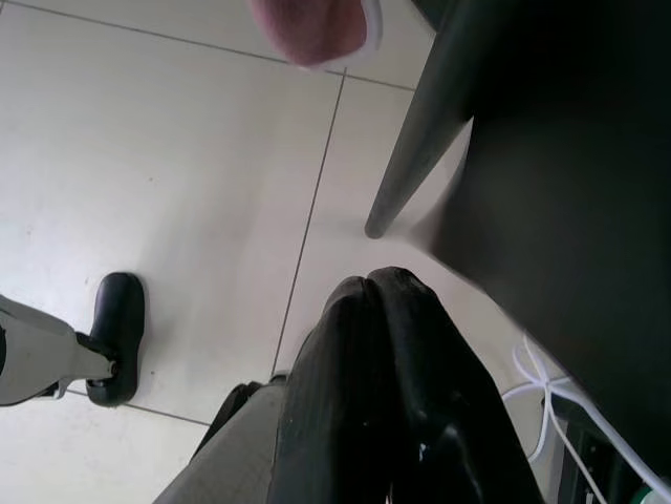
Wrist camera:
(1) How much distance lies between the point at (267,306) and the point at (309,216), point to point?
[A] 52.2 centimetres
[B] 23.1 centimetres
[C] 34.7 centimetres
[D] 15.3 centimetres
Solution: [D] 15.3 centimetres
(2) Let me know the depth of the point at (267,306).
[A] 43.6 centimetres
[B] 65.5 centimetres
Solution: [B] 65.5 centimetres
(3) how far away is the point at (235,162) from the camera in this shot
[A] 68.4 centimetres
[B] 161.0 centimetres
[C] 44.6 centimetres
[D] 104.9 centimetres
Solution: [A] 68.4 centimetres
